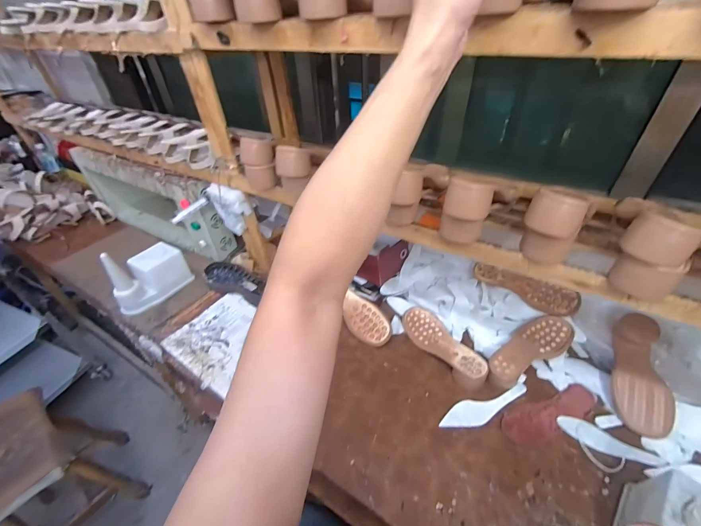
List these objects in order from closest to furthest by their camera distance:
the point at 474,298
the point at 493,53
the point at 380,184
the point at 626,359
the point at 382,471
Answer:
1. the point at 380,184
2. the point at 493,53
3. the point at 382,471
4. the point at 626,359
5. the point at 474,298

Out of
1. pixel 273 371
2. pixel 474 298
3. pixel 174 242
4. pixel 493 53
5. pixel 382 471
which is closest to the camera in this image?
pixel 273 371

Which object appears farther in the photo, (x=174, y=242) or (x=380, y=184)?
(x=174, y=242)

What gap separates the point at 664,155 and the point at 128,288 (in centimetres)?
128.1

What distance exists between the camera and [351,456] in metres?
0.571

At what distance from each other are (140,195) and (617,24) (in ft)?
4.840

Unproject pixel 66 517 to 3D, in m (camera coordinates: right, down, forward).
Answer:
(-0.982, 0.880, 1.061)

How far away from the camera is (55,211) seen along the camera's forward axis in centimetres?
118.6

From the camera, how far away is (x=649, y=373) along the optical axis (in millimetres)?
600

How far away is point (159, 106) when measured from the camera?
4.744 feet

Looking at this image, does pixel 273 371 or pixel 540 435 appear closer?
pixel 273 371

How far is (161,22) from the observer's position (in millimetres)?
599

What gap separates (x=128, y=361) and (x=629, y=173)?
6.663 feet

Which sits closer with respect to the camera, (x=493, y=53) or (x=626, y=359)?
(x=493, y=53)

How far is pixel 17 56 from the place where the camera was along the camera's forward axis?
1518 millimetres

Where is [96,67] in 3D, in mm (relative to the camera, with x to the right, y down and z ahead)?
(-1076, -829, 1299)

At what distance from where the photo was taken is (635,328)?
2.064 ft

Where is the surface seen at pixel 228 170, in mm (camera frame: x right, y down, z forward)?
(-297, -224, 745)

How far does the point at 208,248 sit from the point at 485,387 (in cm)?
89.2

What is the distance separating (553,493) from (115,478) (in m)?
1.313

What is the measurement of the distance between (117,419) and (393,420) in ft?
4.331

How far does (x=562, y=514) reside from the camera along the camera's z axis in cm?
48.4

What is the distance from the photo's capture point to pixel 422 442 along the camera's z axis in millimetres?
582
